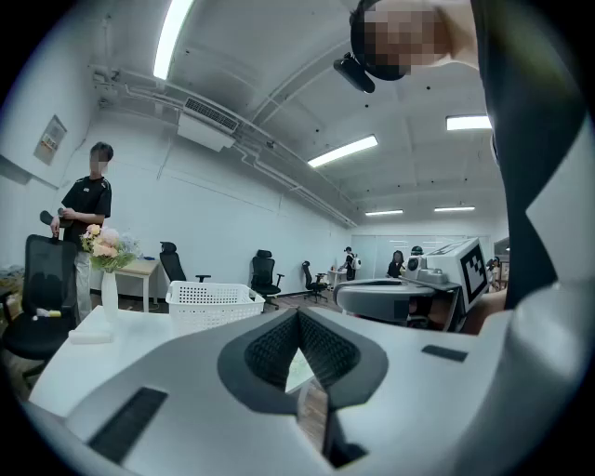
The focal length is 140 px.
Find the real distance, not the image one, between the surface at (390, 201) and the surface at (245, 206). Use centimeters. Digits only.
509.9
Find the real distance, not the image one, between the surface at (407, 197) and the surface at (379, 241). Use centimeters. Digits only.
198.0
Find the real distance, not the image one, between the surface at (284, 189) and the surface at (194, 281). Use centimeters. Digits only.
303.6
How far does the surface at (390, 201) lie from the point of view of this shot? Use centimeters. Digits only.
475.5
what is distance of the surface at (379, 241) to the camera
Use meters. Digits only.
5.156
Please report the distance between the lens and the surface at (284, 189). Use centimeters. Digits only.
371.0
